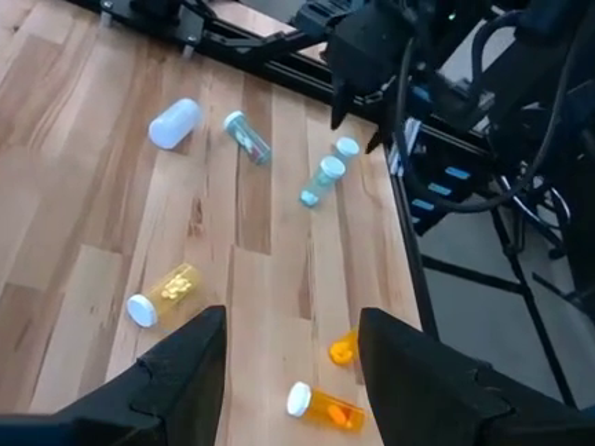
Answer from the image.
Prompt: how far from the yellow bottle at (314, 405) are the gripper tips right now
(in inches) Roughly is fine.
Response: about 11 inches

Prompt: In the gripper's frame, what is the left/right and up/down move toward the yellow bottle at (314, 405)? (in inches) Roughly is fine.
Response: right 1 inch and down 7 inches

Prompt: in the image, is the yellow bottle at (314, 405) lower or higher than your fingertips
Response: lower

